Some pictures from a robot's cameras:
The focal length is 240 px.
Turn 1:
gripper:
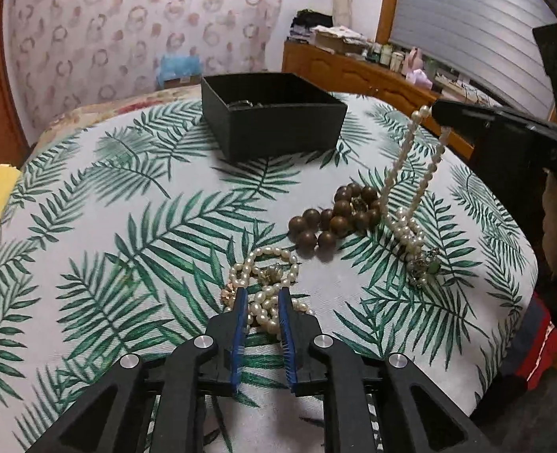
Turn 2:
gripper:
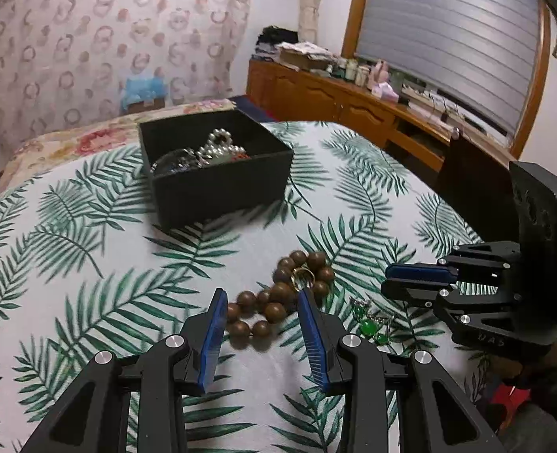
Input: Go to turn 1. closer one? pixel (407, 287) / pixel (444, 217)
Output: pixel (407, 287)
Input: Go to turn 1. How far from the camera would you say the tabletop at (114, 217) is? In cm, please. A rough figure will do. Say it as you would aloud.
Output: sixteen centimetres
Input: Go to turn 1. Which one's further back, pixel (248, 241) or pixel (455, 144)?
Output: pixel (455, 144)
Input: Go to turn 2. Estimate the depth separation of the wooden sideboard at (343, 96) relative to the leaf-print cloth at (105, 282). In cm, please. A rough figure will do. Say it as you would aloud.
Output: one hundred eighteen centimetres
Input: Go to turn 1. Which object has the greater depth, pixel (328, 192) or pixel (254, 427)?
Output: pixel (328, 192)
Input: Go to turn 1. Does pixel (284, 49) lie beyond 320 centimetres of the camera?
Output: no
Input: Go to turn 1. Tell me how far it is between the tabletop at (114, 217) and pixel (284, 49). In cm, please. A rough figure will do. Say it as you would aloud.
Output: two hundred thirty-nine centimetres
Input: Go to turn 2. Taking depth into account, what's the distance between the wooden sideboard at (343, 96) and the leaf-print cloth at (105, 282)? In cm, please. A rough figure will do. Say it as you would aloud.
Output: one hundred fifty-six centimetres
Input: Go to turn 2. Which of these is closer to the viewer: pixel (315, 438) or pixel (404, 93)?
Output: pixel (315, 438)
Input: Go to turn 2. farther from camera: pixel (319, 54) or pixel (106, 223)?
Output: pixel (319, 54)
